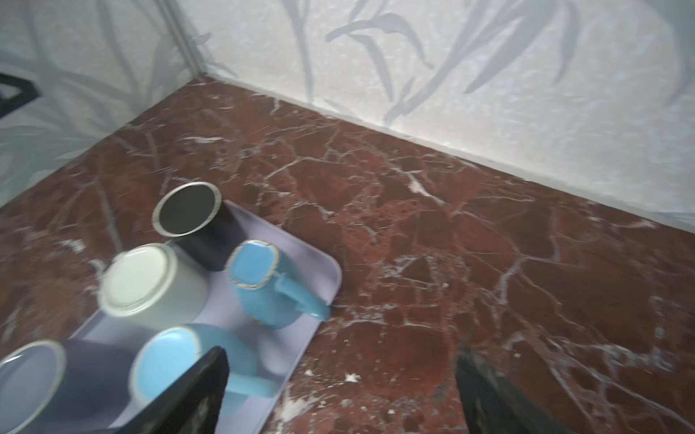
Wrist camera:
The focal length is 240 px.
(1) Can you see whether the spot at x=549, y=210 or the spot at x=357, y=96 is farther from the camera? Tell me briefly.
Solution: The spot at x=357, y=96.
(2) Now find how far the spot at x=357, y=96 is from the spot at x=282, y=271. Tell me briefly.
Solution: Estimated: 422 mm.
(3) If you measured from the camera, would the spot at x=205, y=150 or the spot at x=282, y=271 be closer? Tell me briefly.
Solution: That's the spot at x=282, y=271.
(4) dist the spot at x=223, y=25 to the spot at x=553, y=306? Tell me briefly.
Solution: It comes to 816 mm.
